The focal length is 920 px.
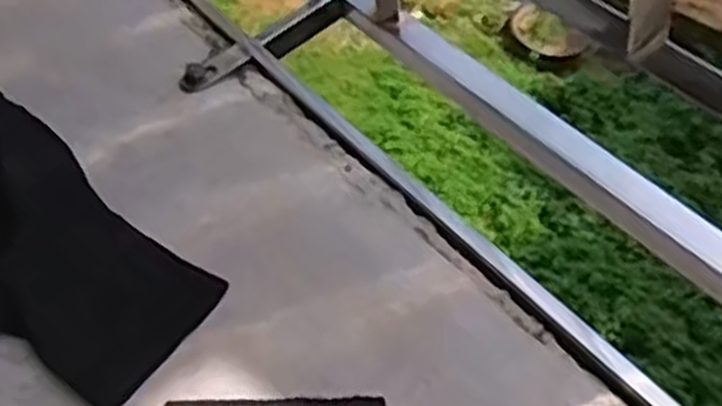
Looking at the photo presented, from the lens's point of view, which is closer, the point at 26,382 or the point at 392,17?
the point at 26,382

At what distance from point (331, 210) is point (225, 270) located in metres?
0.072

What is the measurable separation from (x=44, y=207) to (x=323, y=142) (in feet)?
0.590

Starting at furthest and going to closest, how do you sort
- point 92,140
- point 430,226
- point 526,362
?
point 92,140, point 430,226, point 526,362

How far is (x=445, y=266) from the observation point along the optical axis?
1.684ft

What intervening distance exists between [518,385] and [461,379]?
28 millimetres

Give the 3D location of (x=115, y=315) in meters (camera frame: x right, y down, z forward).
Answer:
(-0.137, 0.063, 0.506)

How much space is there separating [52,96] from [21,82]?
0.027m

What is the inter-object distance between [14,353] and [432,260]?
236 millimetres

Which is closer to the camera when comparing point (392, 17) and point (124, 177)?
point (124, 177)

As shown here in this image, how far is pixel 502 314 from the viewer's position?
0.492m

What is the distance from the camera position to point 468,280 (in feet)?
1.664

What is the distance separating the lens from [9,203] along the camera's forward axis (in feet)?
1.856

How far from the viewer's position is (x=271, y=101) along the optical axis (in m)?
0.612

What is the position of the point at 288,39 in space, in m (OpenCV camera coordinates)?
(-0.052, -0.118, 0.657)

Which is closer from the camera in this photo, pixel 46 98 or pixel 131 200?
pixel 131 200

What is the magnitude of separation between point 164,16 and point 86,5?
6.2 cm

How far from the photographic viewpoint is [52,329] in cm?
50.3

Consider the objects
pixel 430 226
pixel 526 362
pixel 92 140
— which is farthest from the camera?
pixel 92 140

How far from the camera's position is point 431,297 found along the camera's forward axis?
0.498 metres

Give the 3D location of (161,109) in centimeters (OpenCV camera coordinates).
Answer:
(-13.5, -6.3, 61.2)

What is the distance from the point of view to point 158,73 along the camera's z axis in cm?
63.6

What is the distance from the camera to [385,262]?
51.3 cm
